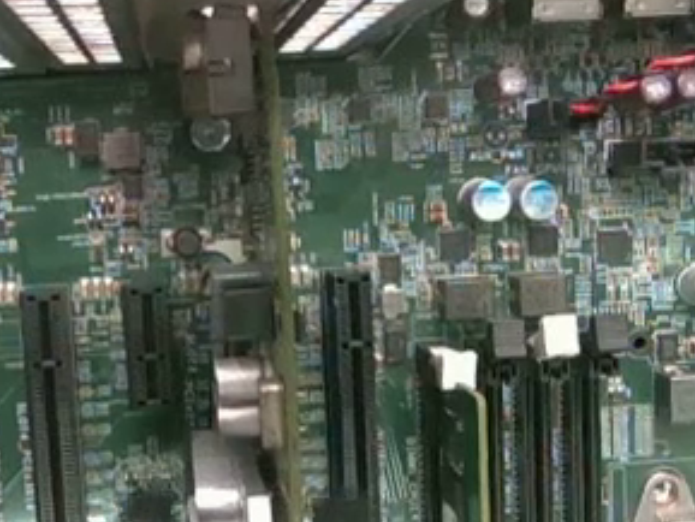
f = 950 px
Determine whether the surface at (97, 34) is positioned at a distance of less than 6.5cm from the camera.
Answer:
no
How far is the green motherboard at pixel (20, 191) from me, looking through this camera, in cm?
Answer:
18.6cm
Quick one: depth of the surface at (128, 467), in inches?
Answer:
7.7in
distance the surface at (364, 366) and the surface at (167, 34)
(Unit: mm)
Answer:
85mm
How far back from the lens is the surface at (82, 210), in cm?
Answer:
18.9cm
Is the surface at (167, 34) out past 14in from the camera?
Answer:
no
